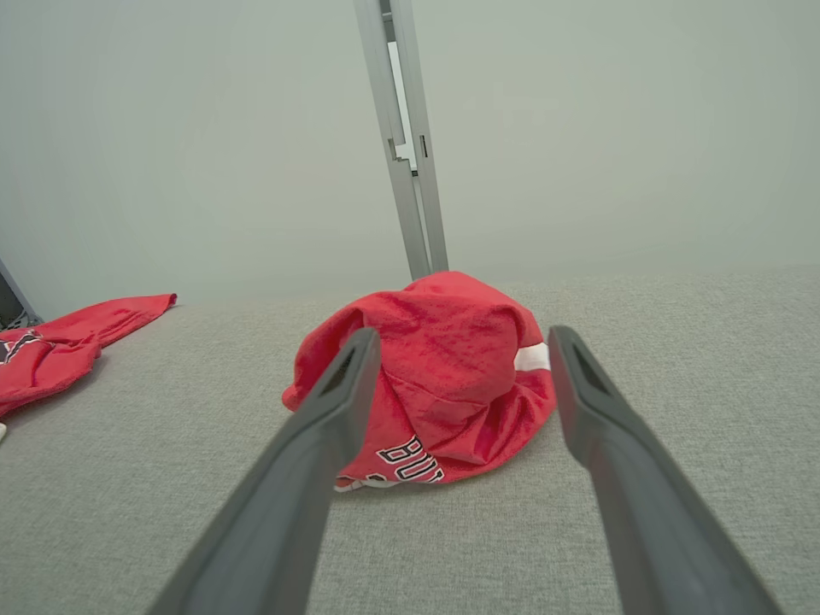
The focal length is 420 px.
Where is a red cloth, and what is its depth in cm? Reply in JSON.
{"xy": [461, 408], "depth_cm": 23.0}
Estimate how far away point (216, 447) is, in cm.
29.7
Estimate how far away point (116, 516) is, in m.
0.26
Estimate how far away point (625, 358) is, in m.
0.32
